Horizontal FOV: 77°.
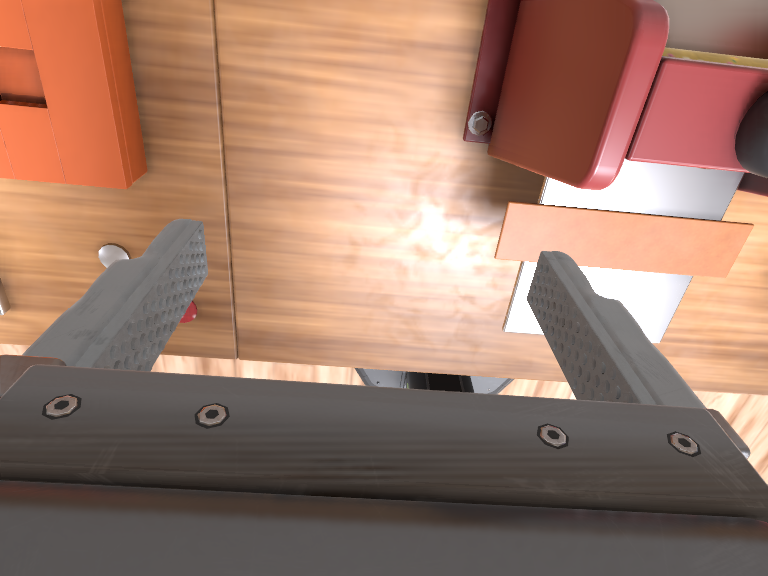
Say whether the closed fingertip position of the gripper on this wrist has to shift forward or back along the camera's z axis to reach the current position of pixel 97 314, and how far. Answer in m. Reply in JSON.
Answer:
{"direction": "back", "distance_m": 0.058}

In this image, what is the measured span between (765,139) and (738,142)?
0.043 ft

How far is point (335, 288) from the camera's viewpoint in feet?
1.457

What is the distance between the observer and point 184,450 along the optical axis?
0.209 ft

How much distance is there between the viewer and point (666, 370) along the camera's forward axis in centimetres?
11.0

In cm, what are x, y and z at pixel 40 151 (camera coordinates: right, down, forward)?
(-23.9, -9.5, 33.5)

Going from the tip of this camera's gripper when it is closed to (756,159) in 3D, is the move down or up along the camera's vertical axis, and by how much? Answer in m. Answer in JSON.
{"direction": "up", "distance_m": 0.042}

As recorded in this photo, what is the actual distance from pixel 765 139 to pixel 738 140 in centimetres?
1.3

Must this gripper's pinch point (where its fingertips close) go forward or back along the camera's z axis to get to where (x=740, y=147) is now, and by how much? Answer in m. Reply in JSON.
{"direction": "forward", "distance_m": 0.034}

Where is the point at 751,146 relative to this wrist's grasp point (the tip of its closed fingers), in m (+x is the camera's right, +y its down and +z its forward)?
(0.150, -0.047, 0.028)

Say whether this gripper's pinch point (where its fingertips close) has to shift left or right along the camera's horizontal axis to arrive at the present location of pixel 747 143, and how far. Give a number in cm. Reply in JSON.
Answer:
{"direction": "right", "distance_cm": 14.9}

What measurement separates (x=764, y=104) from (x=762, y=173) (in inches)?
1.05

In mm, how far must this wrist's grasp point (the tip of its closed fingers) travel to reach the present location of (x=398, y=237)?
258

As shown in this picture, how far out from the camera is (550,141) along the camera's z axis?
25.2cm

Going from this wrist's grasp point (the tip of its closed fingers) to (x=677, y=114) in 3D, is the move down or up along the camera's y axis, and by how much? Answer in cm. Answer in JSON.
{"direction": "up", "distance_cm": 6.1}

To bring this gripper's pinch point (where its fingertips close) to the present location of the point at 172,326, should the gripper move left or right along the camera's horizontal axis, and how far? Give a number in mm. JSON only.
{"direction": "left", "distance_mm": 55}

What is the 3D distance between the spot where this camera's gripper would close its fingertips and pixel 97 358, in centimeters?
8.9

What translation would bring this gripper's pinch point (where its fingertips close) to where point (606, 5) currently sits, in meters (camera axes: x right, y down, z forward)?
(0.097, -0.110, 0.040)

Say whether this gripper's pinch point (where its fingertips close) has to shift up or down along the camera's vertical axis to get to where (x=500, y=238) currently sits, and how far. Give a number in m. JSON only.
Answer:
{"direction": "up", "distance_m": 0.023}

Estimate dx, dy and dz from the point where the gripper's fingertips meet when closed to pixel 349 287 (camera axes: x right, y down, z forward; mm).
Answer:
(-28, 8, 280)
